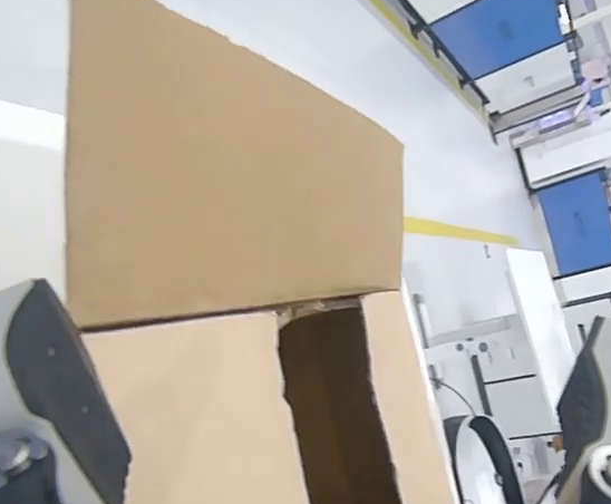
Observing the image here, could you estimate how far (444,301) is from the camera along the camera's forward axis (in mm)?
3131

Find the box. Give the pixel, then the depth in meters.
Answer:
(200, 430), 0.206 meters

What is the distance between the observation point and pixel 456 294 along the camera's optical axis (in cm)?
334.3

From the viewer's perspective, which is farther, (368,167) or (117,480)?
(368,167)

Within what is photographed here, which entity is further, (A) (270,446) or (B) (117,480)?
(A) (270,446)

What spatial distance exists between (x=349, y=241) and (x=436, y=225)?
3147mm

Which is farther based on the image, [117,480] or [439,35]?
[439,35]

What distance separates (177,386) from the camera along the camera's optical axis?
0.20 meters

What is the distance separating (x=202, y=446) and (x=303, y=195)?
0.14 m

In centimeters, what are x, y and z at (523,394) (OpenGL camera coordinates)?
(130.0, -84.6, -306.3)

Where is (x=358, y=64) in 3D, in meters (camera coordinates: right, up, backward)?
(0.290, 1.016, -2.954)

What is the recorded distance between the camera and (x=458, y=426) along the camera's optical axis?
2044mm

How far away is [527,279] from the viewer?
1.94 m

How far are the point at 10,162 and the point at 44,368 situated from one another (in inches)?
12.46

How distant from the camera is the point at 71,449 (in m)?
0.08

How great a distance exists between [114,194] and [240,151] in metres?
0.07

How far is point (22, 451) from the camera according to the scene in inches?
2.90

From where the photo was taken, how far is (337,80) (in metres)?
2.65
